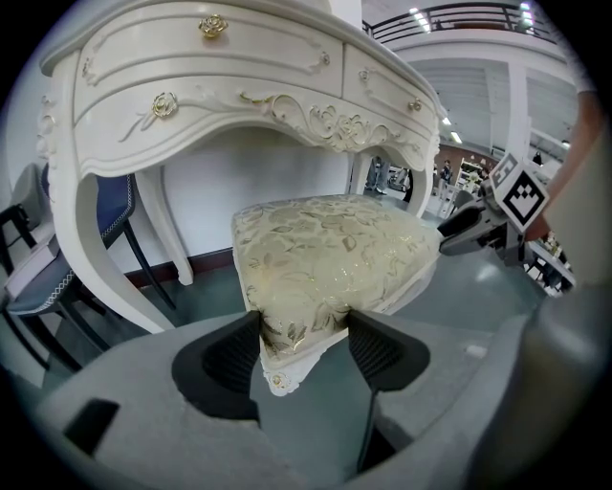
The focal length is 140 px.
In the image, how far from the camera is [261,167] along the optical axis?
53.4cm

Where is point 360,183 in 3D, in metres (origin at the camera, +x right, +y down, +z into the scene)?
(0.292, -0.325, 0.728)

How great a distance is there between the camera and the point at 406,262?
12.0 centimetres

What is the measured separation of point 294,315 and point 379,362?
56 mm

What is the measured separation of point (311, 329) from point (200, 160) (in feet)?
2.012

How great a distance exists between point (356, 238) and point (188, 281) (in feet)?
2.414

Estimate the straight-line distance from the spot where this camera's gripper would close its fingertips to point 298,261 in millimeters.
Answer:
41

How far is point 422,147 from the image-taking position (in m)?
0.289

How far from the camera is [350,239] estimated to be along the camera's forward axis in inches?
5.02

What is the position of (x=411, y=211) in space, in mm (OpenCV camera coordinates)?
(426, -125, 503)

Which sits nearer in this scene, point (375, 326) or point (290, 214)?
point (375, 326)

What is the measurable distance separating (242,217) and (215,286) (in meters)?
0.579

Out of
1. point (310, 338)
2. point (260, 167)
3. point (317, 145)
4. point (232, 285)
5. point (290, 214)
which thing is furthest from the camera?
point (232, 285)

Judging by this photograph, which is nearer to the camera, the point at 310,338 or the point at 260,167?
the point at 310,338

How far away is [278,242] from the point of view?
0.123 meters

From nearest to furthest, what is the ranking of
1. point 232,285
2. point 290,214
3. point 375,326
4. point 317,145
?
point 375,326, point 290,214, point 317,145, point 232,285

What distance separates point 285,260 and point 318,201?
0.108 m

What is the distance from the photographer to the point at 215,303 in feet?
1.682

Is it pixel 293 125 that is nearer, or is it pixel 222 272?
pixel 293 125

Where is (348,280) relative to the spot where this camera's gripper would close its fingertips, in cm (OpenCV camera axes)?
(2.3, -2.5, -0.7)

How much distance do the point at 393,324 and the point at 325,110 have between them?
0.267 m

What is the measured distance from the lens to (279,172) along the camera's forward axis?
0.583m

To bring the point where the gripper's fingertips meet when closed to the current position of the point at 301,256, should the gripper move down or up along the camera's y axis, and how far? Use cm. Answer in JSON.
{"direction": "up", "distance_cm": 4.2}

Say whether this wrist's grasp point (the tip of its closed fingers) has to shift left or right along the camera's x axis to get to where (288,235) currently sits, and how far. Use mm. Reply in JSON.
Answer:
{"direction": "left", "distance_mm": 24}

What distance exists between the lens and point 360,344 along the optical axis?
0.074 m

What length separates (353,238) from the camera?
0.128 meters

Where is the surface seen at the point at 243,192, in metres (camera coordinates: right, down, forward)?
(-0.262, -0.207, 0.553)
